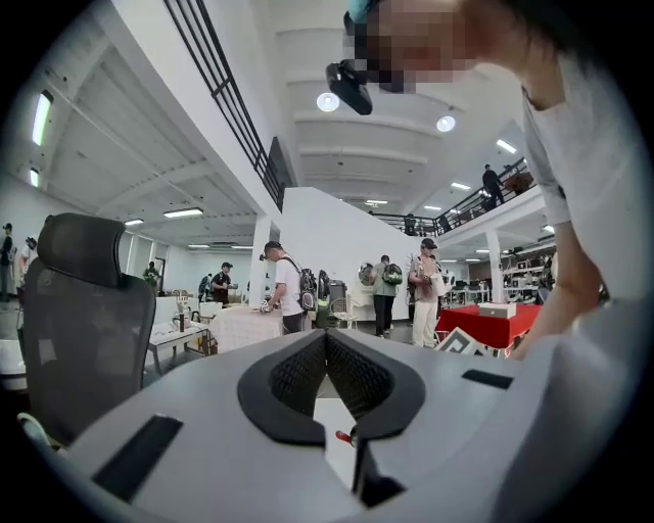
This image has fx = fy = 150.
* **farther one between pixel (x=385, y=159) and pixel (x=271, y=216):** Pixel (x=385, y=159)
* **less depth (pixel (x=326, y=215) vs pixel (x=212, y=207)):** Pixel (x=212, y=207)
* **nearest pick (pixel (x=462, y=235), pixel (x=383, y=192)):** Pixel (x=462, y=235)
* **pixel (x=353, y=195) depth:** 25.5 feet
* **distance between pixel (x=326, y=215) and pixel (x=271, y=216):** 4.8 feet
